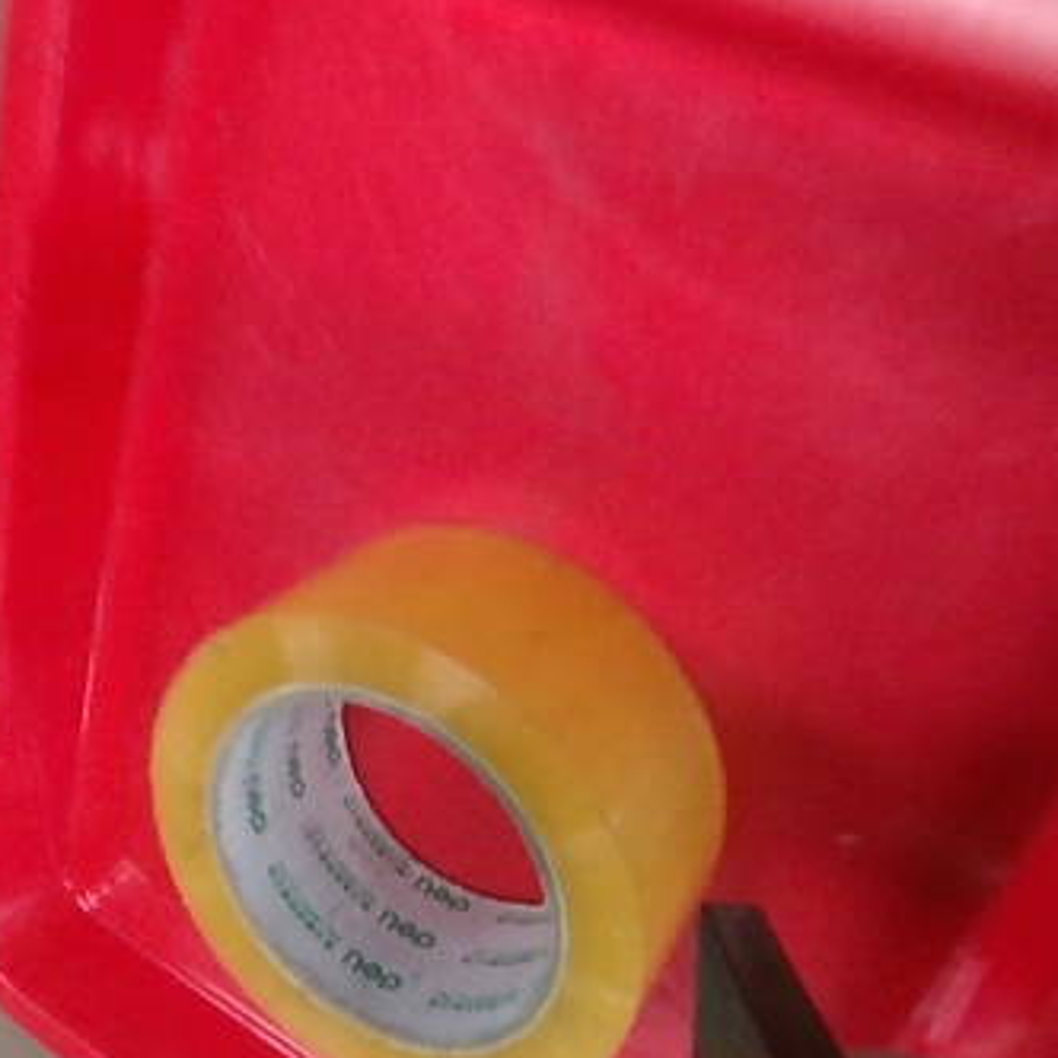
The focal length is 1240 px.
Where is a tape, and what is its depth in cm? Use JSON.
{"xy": [438, 814], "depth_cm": 29.5}
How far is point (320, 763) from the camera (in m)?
0.292
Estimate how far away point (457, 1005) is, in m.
0.257
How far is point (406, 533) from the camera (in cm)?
27.1
